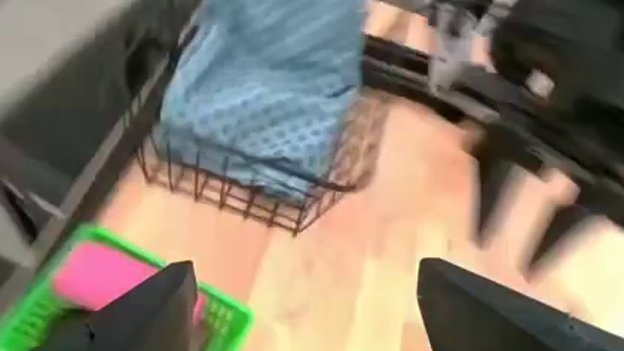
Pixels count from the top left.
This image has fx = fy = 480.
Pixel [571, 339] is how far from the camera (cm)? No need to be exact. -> about 7 cm
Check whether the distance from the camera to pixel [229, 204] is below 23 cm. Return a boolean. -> false
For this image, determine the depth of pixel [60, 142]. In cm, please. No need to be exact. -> about 76 cm
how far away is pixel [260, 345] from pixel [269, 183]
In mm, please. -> about 148 mm
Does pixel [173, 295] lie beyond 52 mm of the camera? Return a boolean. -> true
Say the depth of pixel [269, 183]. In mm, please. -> about 458 mm
